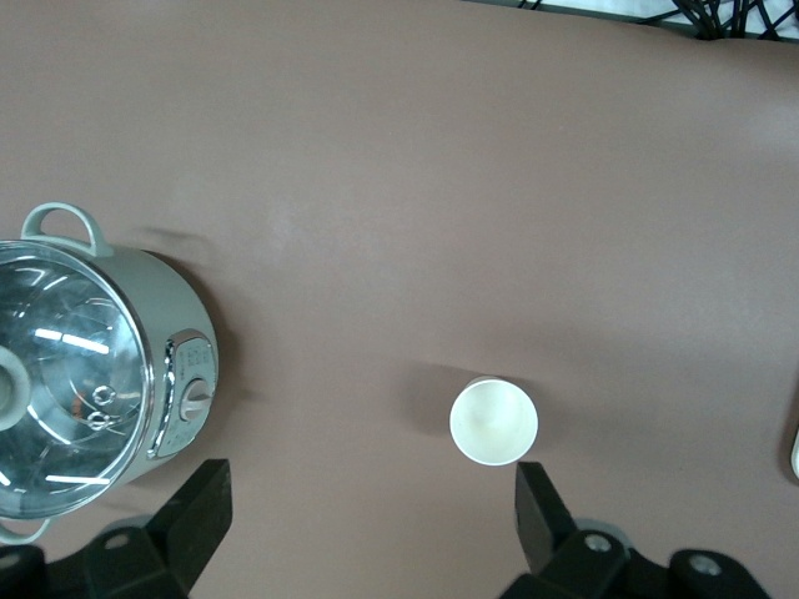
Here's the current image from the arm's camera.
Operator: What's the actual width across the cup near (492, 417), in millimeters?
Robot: around 76 mm
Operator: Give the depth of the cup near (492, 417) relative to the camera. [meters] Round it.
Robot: around 0.45 m
